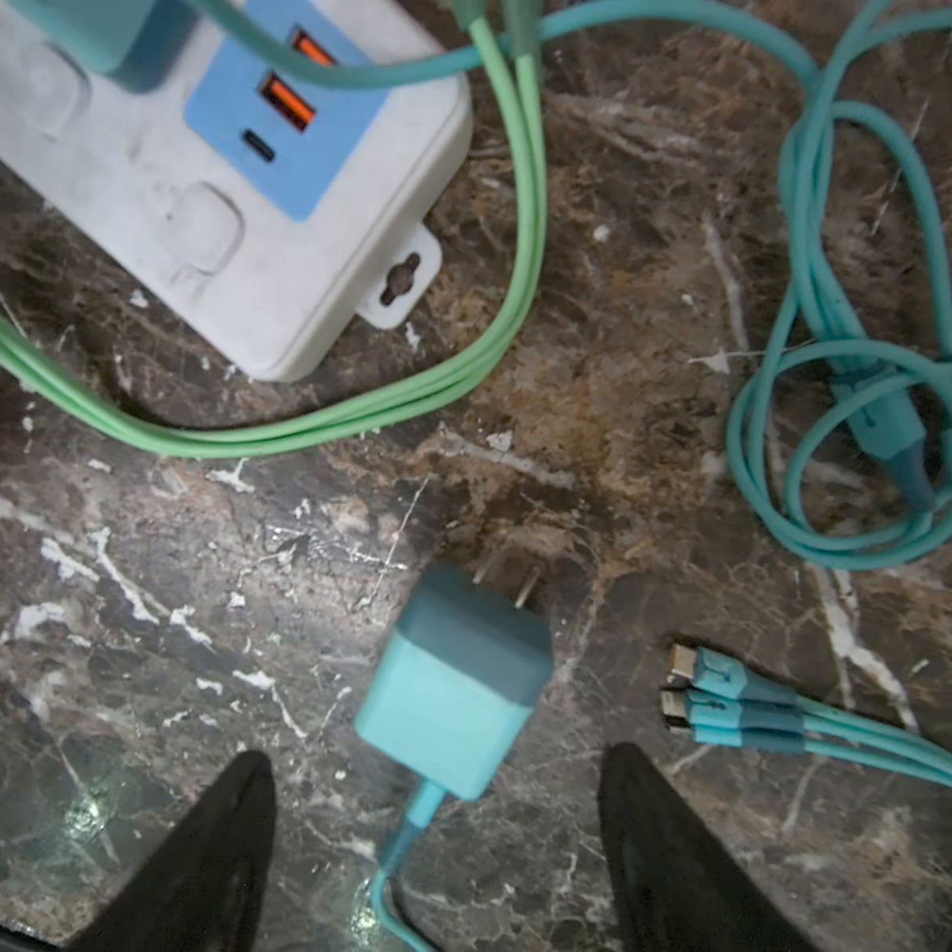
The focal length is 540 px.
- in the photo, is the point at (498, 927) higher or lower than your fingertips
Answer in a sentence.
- In the photo, the point at (498, 927) appears lower than the fingertips.
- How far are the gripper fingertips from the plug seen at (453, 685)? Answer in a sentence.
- The Euclidean distance from the gripper fingertips to the plug seen at (453, 685) is 4.1 centimeters.
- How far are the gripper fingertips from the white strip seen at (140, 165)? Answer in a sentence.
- The Euclidean distance from the gripper fingertips to the white strip seen at (140, 165) is 13.2 centimeters.
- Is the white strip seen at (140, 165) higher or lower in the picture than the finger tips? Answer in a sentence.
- The white strip seen at (140, 165) is higher in the picture.
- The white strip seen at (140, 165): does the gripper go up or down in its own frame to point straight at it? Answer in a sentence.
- In the end effector's frame, the vertical direction toward the white strip seen at (140, 165) is up.
